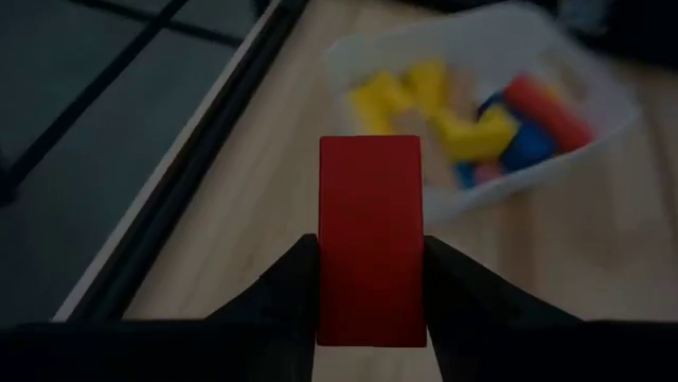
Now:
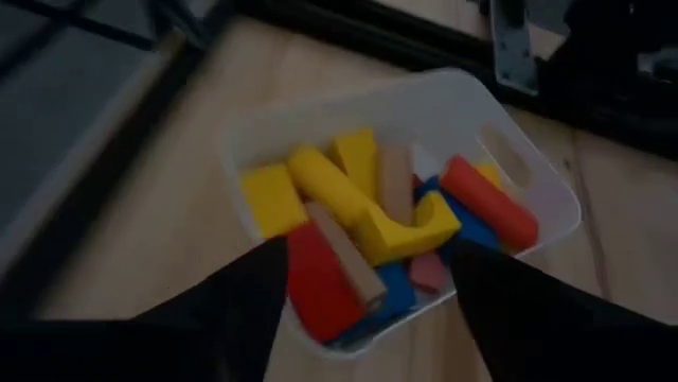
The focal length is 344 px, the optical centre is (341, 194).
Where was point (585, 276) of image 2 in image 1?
[649, 193]
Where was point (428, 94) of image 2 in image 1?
[492, 28]
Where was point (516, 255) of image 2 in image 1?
[571, 152]
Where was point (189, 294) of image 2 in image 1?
on the gripper
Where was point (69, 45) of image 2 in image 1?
[164, 44]
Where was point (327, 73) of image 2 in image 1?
[400, 27]
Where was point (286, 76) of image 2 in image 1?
[365, 31]
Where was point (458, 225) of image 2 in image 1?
[517, 128]
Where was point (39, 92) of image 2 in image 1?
[143, 87]
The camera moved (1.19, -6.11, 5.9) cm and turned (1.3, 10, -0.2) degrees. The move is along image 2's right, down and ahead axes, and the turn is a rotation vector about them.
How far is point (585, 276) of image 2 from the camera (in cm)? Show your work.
Match in image 1: (649, 193)
Lens distortion: small
Without the rotation = (649, 193) rotated by (-1.3, -10, 0.2) degrees = (555, 201)
Shift in y = 201 − 276 = -75 px
Pixels from centre = 201 − 194 = 7 px
Depth = (focal length × move down − pixels from centre × move ahead) / shift = (344 × (-6.11) − 7 × 5.9) / (-75) = (-2101.84 − 41.3) / (-75) = -2143.14 / (-75) = 28.6 cm
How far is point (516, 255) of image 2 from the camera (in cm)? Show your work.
Match in image 1: (571, 152)
Lens distortion: small
Without the rotation = (571, 152) rotated by (-1.3, -10, 0.2) degrees = (492, 164)
Shift in y = 164 − 255 = -91 px
Pixels from centre = 164 − 194 = -30 px
Depth = (focal length × move down − pixels from centre × move ahead) / shift = (344 × (-6.11) − (-30) × 5.9) / (-91) = (-2101.84 − (-177)) / (-91) = -1924.84 / (-91) = 21.2 cm
